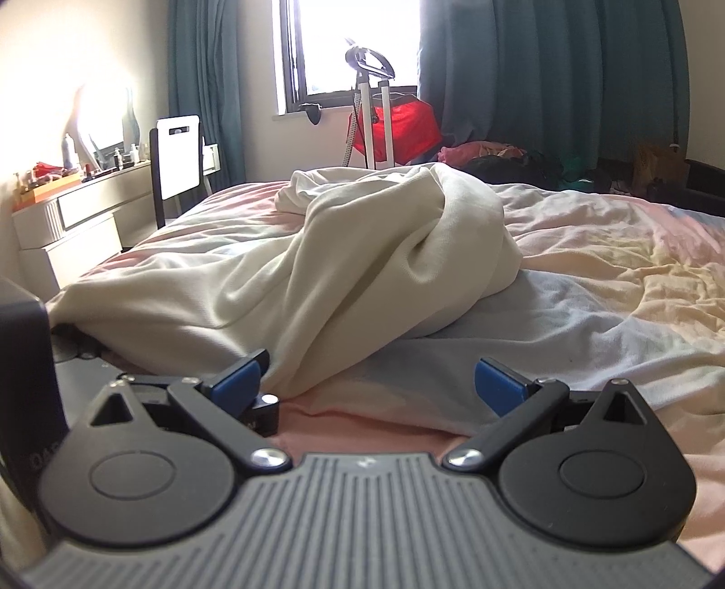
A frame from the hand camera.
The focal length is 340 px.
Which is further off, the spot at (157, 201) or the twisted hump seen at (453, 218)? The spot at (157, 201) is farther.
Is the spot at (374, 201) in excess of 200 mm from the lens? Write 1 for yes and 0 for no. 1
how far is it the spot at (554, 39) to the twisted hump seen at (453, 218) That's roughly 1650 mm.
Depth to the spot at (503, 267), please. About 313 mm from the camera.
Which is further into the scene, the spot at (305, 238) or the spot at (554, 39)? That's the spot at (554, 39).
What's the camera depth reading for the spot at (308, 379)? Depth: 222 mm.
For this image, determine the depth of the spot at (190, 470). Somewhere near 47 mm.
